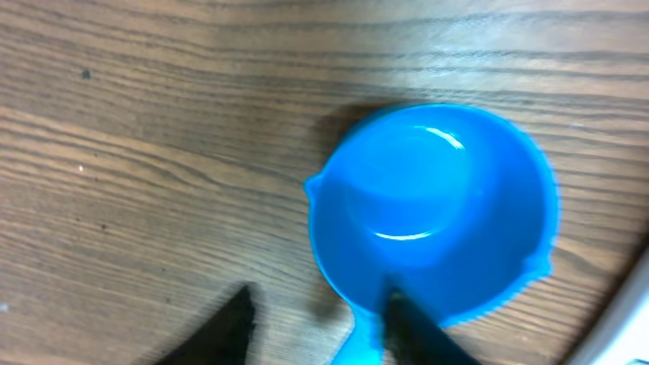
Is the blue scoop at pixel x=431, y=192 leftward or rightward of the gripper? Answer: right
Is the white scale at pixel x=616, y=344 leftward or rightward of the gripper? Answer: right
How far in the gripper's pointing direction does the blue scoop lie beyond the fingertips? Give it in cm. Leave out the unit. Answer: 6.0
Say the depth of the white scale. Give it in cm. Leave out the unit. Answer: 16.0
From the hand camera, give the blue scoop's vertical offset from the gripper centerline. Give it in cm. Answer: 0.4 up
